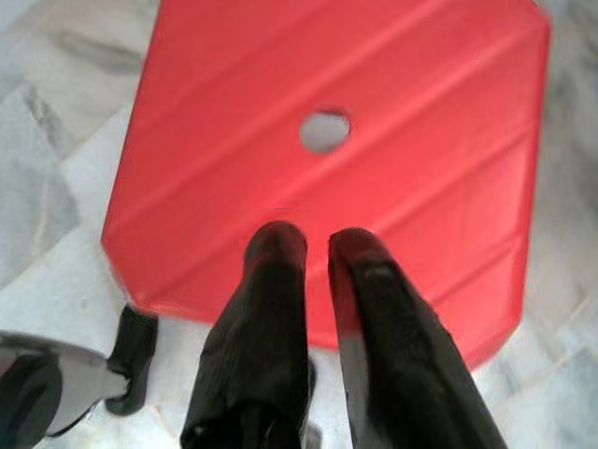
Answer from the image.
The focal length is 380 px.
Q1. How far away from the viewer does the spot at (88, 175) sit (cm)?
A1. 72.6

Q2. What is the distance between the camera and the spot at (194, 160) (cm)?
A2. 23.8

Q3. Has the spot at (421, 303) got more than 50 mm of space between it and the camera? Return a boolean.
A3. true

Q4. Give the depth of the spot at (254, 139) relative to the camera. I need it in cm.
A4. 23.6

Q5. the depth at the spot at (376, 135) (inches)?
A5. 9.0

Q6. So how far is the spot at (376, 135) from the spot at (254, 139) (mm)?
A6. 76

